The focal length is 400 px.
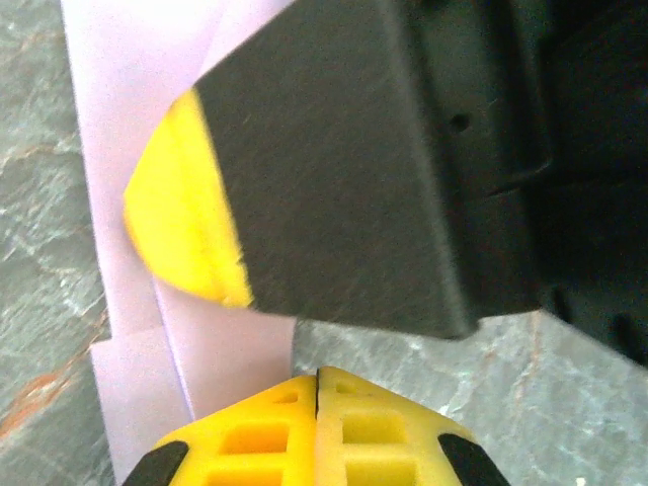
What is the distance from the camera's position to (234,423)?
0.07 m

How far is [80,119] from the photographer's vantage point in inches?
3.91

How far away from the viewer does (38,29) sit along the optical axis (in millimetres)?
103

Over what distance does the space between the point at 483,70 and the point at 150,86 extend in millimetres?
88

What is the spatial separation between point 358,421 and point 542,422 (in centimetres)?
9.0

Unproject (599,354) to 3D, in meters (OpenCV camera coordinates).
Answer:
(0.105, 0.041, 0.147)

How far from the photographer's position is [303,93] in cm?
5.6

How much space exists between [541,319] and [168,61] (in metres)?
0.15

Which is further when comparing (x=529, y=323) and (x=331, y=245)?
(x=529, y=323)

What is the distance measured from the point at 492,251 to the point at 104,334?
0.08m

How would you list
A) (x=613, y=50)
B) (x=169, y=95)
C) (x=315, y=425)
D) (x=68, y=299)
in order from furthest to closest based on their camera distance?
(x=169, y=95)
(x=68, y=299)
(x=315, y=425)
(x=613, y=50)

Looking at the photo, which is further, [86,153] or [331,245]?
[86,153]

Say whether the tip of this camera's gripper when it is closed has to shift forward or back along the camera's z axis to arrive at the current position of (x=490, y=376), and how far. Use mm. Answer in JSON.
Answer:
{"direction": "forward", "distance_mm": 32}

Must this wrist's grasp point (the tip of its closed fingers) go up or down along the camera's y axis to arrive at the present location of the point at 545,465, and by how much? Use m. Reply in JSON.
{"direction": "down", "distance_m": 0.035}

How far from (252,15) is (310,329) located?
9.9 cm

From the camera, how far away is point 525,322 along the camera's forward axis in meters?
0.14

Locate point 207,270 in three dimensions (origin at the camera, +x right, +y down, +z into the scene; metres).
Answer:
(-0.018, 0.004, 0.064)

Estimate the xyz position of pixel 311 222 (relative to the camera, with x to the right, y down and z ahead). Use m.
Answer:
(-0.001, -0.003, 0.058)

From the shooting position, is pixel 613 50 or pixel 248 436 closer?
pixel 613 50

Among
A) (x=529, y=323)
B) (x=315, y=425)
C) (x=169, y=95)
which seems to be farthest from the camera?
(x=529, y=323)

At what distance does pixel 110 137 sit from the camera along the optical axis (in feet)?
0.33

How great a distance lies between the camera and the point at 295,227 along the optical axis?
0.193ft

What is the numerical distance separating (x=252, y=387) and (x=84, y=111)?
0.266 feet

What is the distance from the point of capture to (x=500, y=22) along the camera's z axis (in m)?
0.06

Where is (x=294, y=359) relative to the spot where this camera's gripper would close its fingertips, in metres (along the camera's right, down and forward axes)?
(-0.008, -0.005, 0.010)

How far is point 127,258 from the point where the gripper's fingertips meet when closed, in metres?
0.06

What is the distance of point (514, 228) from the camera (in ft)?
0.20
